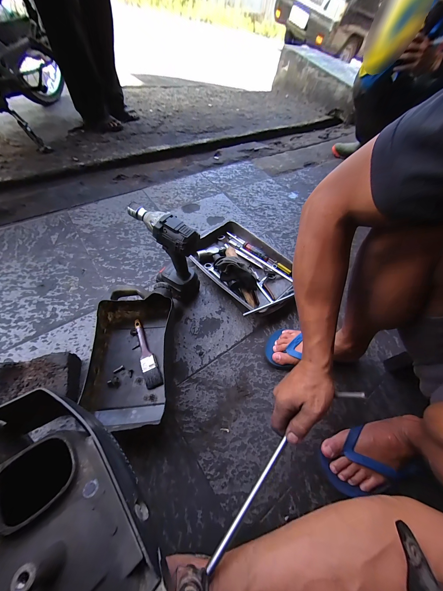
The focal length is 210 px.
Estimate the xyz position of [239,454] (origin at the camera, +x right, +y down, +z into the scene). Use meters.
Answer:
(0.037, 0.341, 0.437)

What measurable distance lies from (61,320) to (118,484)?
0.519m

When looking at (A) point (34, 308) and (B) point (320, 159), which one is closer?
(A) point (34, 308)

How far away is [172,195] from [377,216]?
84.6cm

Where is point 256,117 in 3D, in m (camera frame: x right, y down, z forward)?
(0.268, -1.342, 1.615)

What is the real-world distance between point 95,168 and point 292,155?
3.456 feet

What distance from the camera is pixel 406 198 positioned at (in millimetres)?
196

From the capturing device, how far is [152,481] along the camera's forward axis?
396mm

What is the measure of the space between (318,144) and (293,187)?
618 mm

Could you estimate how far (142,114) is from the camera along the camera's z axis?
154.7 cm

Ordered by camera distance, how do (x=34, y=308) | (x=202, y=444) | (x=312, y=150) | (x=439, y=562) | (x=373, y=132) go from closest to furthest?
(x=439, y=562) → (x=202, y=444) → (x=34, y=308) → (x=373, y=132) → (x=312, y=150)

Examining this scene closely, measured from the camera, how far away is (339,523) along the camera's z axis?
0.241 meters

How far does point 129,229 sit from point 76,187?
16.79 inches

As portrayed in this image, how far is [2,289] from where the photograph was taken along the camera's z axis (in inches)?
23.04

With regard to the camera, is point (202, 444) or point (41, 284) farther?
point (41, 284)

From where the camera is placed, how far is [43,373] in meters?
0.447

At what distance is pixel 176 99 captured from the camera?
191.9 centimetres

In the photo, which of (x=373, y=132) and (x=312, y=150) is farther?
(x=312, y=150)

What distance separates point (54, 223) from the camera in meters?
0.750

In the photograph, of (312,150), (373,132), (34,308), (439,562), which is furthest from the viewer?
(312,150)

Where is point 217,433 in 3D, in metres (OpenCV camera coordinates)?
(-0.008, 0.306, 0.452)

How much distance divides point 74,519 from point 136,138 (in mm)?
1603

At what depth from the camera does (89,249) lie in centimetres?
69.6
